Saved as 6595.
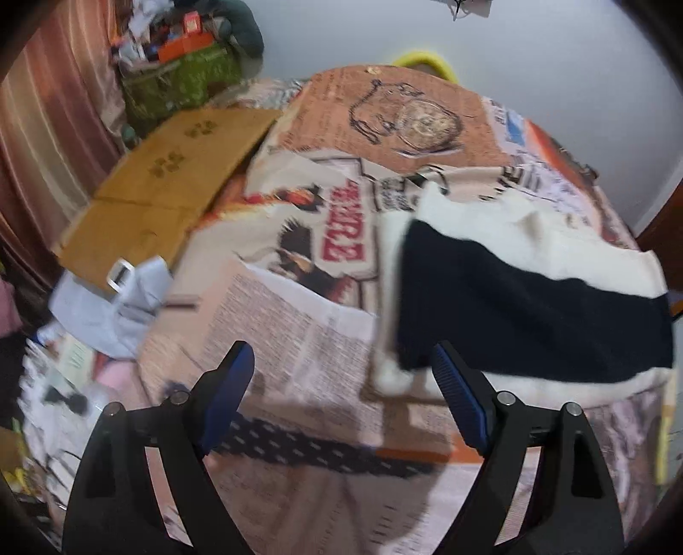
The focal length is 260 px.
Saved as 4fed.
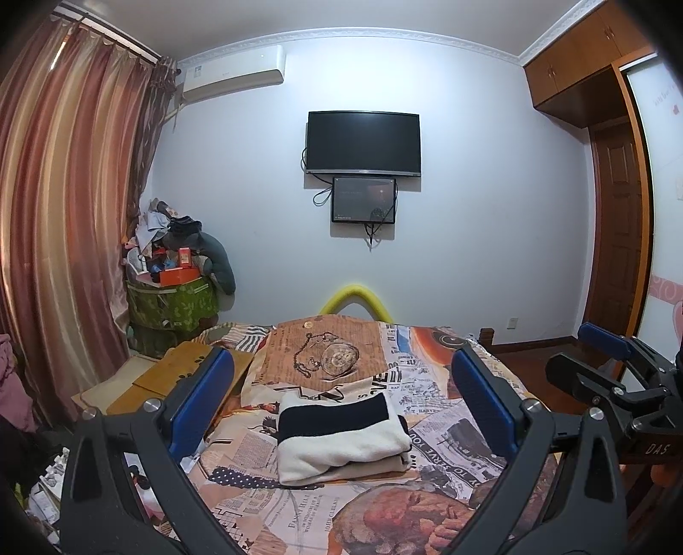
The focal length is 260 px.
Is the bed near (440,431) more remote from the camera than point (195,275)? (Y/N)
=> N
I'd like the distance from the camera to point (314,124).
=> 149.8 centimeters
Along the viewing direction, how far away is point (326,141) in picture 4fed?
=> 151.8 centimeters
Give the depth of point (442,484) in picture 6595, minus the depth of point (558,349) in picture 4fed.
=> -159.4 centimeters
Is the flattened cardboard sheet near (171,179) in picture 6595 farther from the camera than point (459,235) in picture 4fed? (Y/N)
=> N
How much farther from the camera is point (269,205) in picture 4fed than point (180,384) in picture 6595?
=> 152.3 centimeters
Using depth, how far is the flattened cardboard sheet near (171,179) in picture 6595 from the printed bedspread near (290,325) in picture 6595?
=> 38.6 centimeters
